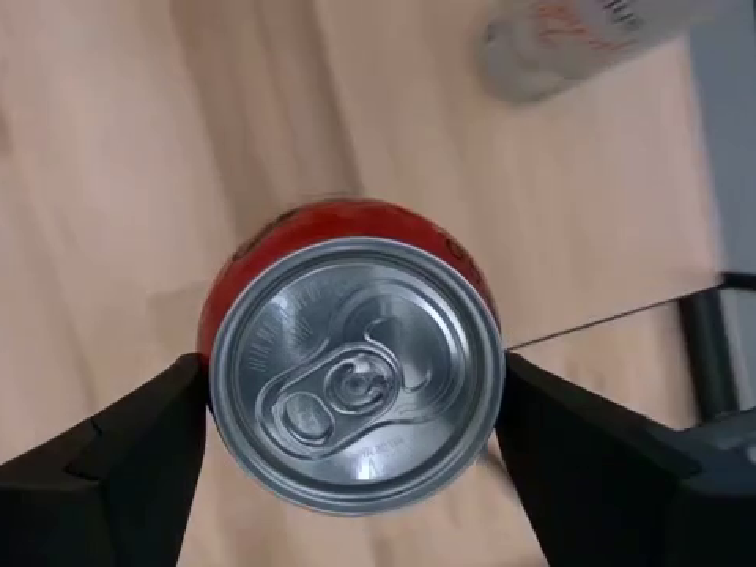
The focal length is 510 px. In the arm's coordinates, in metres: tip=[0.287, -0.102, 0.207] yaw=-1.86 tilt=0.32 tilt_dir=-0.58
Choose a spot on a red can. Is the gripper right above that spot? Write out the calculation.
Red can: pixel (350, 366)
Going straight down, the gripper lands at: (359, 373)
Gap right in the image ≈ -0.004 m
Gap up in the image ≈ 0.004 m
Image right, in the arm's axes = (cos(yaw), sin(yaw)) = (cos(-1.86), sin(-1.86)) = (-0.285, -0.958)
Image up, in the arm's axes = (-sin(yaw), cos(yaw)) = (0.958, -0.285)
Move = gap right × image right + gap up × image up = -0.004 × (-0.285, -0.958) + 0.004 × (0.958, -0.285) = (0.005, 0.003) m
Target = tip + move = (0.287, -0.102) + (0.005, 0.003) = (0.292, -0.099) m
Length of the move = √(0.005² + 0.003²) = 0.006 m
Lined up (within 0.02 m)? 0.006 < 0.02, so yes
